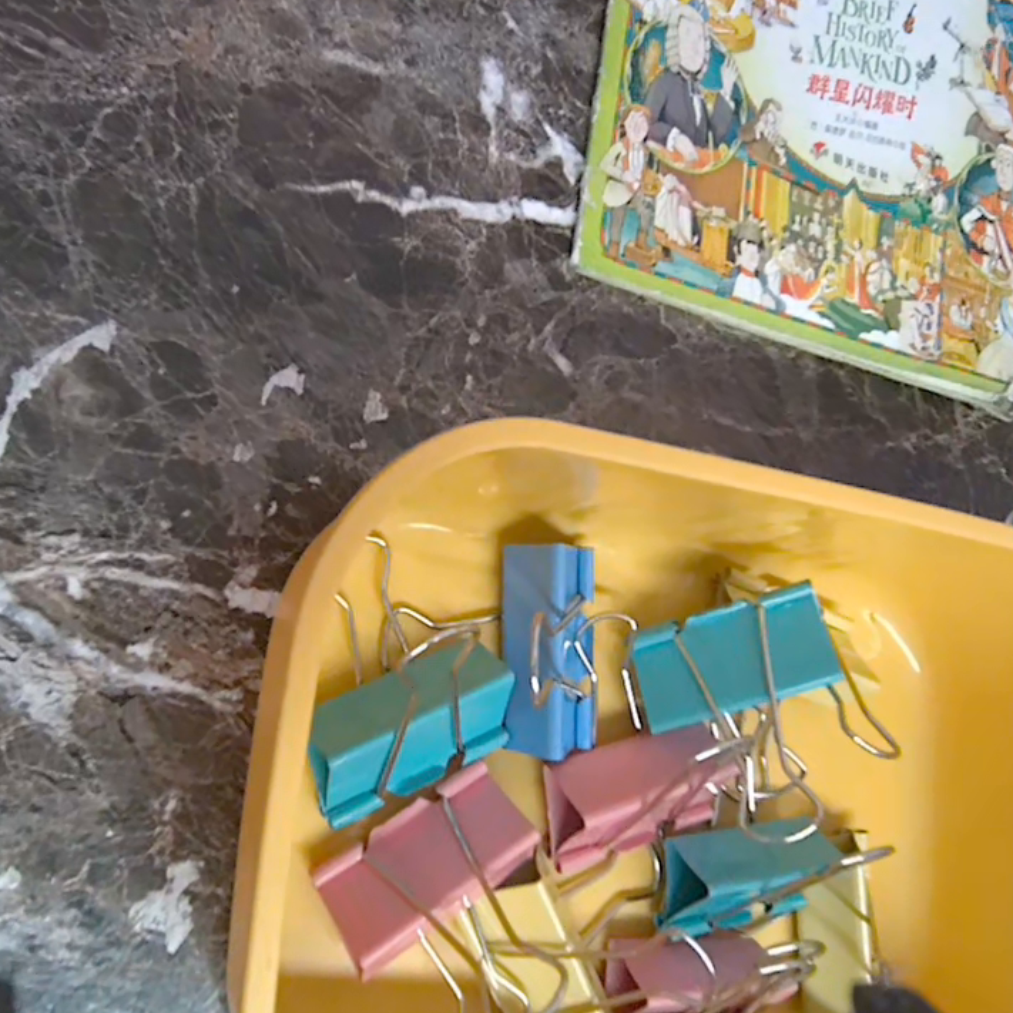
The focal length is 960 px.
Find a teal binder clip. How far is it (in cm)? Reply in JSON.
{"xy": [733, 660], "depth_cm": 25.7}
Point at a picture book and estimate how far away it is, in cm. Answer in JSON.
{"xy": [827, 167], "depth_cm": 30.7}
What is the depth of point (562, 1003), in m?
0.24
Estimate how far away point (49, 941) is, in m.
0.21
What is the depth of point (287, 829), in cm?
16.8
